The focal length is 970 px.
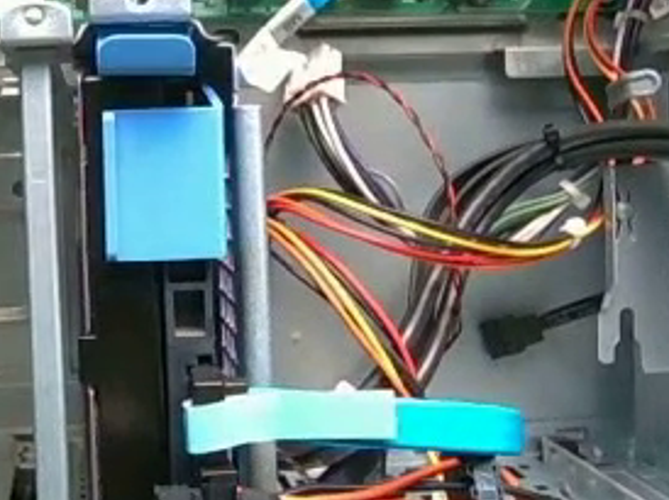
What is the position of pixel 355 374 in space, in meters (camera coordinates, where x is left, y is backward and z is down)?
(-0.006, -0.336, 0.041)

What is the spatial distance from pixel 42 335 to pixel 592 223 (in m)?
0.18

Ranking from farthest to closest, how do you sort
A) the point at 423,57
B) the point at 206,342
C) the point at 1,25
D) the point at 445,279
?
the point at 423,57
the point at 445,279
the point at 206,342
the point at 1,25

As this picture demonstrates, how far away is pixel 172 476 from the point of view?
172 millimetres

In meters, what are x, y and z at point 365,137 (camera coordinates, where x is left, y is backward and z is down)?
(-0.010, -0.329, -0.038)

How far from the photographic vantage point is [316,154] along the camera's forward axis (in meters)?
0.32

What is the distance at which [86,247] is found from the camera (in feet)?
0.54

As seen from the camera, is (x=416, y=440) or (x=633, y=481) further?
(x=633, y=481)

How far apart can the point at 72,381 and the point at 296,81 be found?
0.17 meters

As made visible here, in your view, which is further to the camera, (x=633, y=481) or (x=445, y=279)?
(x=633, y=481)

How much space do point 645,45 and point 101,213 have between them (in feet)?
0.69

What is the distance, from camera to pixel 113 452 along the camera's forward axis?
0.17 metres

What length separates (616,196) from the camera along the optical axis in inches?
11.48

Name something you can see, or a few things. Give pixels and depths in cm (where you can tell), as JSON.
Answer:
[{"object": "flat blue cable", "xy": [352, 423]}, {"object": "disk", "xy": [164, 293], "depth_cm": 16.8}]

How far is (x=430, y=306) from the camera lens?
0.28 metres

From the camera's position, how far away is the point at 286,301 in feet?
1.08

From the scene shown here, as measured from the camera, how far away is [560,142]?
0.946 feet

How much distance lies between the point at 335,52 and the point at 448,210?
0.06 m
